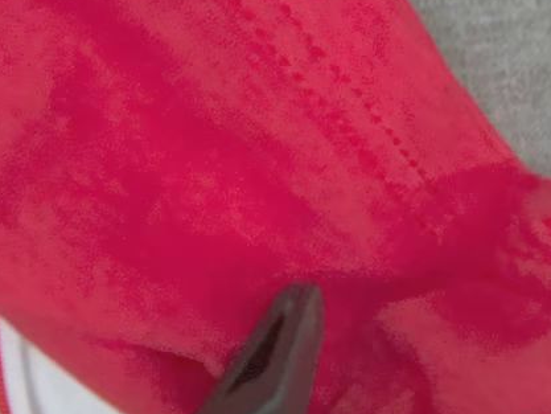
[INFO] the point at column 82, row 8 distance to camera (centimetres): 11.0
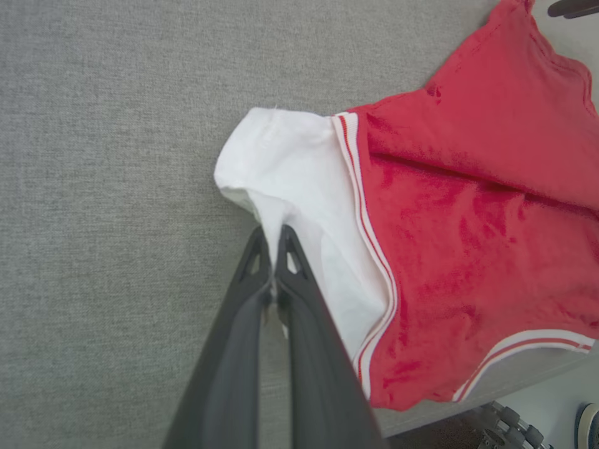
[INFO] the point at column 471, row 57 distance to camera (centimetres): 25.0
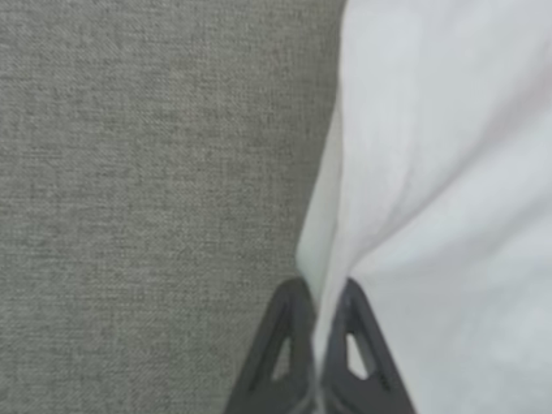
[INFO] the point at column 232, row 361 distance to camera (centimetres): 16.4
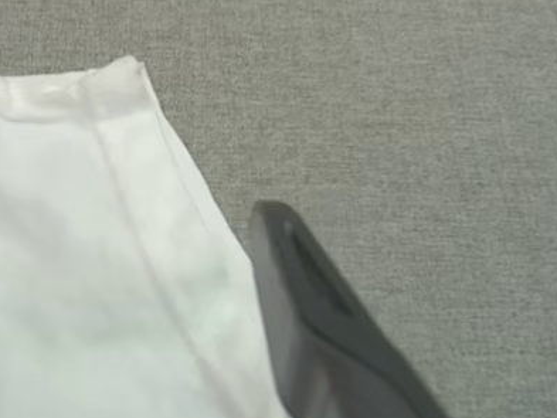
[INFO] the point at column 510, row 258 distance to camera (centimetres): 21.1
